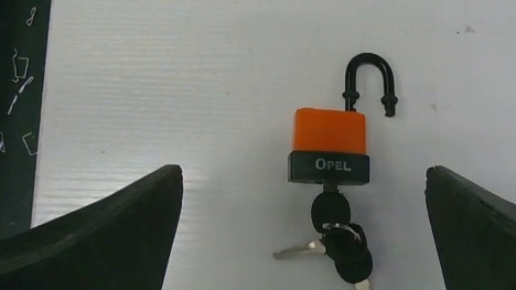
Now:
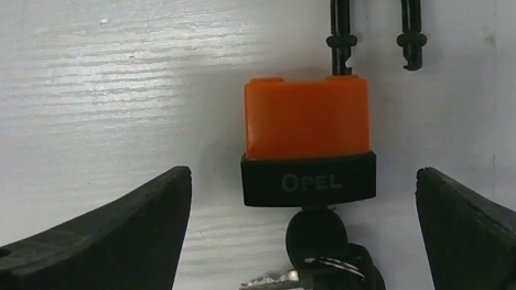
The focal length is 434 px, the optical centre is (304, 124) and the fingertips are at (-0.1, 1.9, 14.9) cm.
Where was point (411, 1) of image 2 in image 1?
[389, 79]
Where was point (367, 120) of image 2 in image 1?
[365, 136]
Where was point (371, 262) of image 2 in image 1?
[365, 239]
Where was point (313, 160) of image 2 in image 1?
[334, 152]
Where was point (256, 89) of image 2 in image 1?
[304, 111]
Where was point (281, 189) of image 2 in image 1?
[315, 167]
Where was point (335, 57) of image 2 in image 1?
[347, 102]
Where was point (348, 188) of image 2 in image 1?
[354, 172]
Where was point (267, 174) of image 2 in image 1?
[306, 158]
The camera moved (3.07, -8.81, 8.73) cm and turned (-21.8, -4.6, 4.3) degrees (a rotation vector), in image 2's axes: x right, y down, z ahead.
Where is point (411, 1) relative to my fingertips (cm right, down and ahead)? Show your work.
Same point in image 1: (389, 79)
Lens distortion: small
With the camera's turn undone = (389, 79) rotated by (21.8, 4.6, -4.3) degrees = (429, -116)
Parallax in y = -116 - 1 = -117 px
Pixels from centre = -116 - 124 = -240 px
Depth = (focal length * move down - pixels from centre * move ahead) / parallax = (434 * (-8.81) - (-240) * 8.73) / (-117) = (-3823.54 - (-2095.2)) / (-117) = -1728.34 / (-117) = 14.8 cm
Right of the camera = (x - centre x) * depth / focal length = (411 - 304) * 14.8 / 434 = 3.6 cm
Down from the camera = (y - centre y) * depth / focal length = (1 - 124) * 14.8 / 434 = -4.2 cm
From the fingertips = (right, down, depth) - fingertips = (3.6, -4.2, 14.8) - (-0.1, 1.9, 14.9) = (3.7, -6.1, -0.1) cm
Would the fingertips close on that exact spot? no
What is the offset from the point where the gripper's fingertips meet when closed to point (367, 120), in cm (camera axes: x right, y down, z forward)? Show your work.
Same point in image 1: (365, 136)
Lens distortion: small
With the camera's turn undone = (365, 136) rotated by (21.8, 4.6, -4.3) degrees = (401, -44)
Parallax in y = -44 - 120 = -164 px
Pixels from centre = -44 - 124 = -168 px
Depth = (focal length * move down - pixels from centre * move ahead) / parallax = (434 * (-8.81) - (-168) * 8.73) / (-164) = (-3823.54 - (-1466.64)) / (-164) = -2356.9 / (-164) = 14.4 cm
Right of the camera = (x - centre x) * depth / focal length = (367 - 304) * 14.4 / 434 = 2.1 cm
Down from the camera = (y - centre y) * depth / focal length = (120 - 124) * 14.4 / 434 = -0.1 cm
From the fingertips = (right, down, depth) - fingertips = (2.1, -0.1, 14.4) - (-0.1, 1.9, 14.9) = (2.2, -2.0, -0.5) cm
Would the fingertips close on that exact spot? maybe
